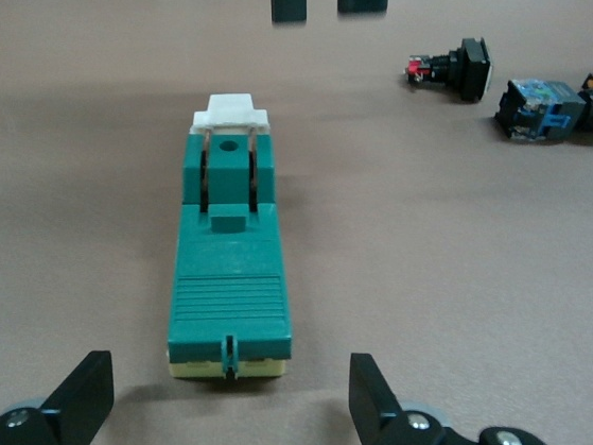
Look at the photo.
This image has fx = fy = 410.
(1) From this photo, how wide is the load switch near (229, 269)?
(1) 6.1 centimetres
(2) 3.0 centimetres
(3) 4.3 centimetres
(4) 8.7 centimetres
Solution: 3
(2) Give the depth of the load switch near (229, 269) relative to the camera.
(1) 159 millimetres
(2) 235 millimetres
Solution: 1
